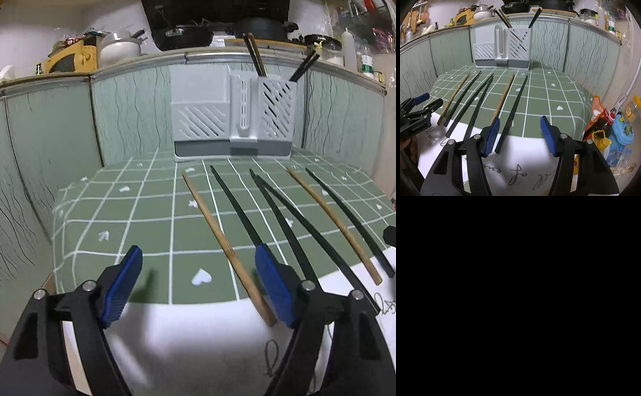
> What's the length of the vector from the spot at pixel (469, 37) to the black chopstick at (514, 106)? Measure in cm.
97.1
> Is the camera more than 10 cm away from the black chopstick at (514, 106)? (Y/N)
Y
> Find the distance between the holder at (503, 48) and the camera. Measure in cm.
31.3
